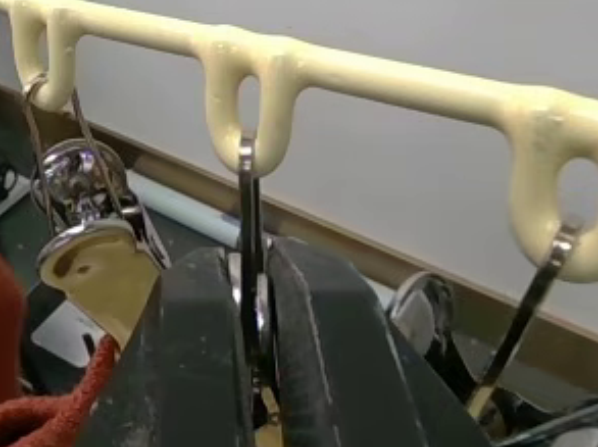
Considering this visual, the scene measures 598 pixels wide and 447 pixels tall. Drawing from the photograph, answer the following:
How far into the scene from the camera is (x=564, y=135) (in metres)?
0.103

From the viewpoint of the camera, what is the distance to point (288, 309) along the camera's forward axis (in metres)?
0.085

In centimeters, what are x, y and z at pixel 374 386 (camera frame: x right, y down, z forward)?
(0.6, 1.4, 7.2)

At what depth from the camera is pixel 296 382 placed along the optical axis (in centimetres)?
7.6

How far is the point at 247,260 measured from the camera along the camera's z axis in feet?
0.332

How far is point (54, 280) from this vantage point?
12.7 centimetres

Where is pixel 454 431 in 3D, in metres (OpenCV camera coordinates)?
(0.013, 0.017, 0.070)

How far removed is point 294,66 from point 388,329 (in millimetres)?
48

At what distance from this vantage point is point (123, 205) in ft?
0.436

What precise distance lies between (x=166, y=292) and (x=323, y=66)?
47 mm

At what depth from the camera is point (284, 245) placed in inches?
3.75

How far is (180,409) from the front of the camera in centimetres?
6.7

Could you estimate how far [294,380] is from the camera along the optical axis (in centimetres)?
7.6

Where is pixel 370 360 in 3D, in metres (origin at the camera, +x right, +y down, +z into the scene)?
(0.006, 0.012, 0.074)
